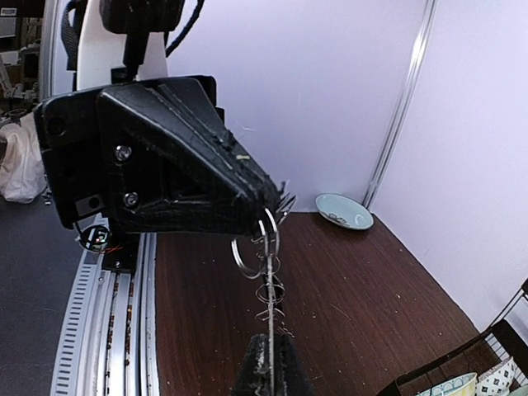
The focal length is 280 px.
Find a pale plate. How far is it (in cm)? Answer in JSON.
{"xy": [341, 210], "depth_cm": 87.9}
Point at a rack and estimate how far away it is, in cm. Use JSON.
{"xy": [468, 356], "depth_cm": 41.2}
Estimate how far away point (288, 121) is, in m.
0.76
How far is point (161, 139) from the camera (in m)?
0.08
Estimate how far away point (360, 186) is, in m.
0.95
